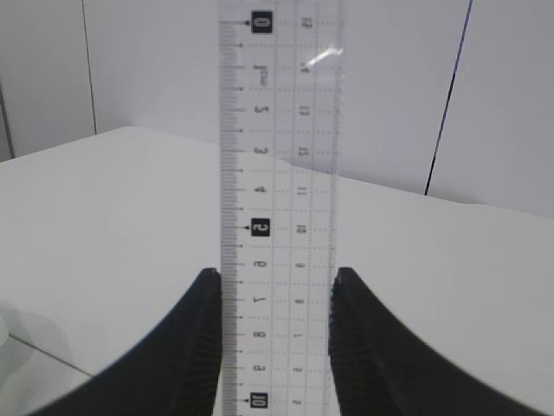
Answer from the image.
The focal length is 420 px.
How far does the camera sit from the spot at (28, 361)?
about 360 millimeters
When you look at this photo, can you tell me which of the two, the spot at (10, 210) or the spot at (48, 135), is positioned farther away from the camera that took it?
the spot at (48, 135)
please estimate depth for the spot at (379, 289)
about 489 millimeters
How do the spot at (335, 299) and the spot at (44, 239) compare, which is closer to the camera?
the spot at (335, 299)
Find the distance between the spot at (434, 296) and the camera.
about 484 millimeters
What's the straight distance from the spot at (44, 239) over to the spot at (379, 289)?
about 413 millimeters
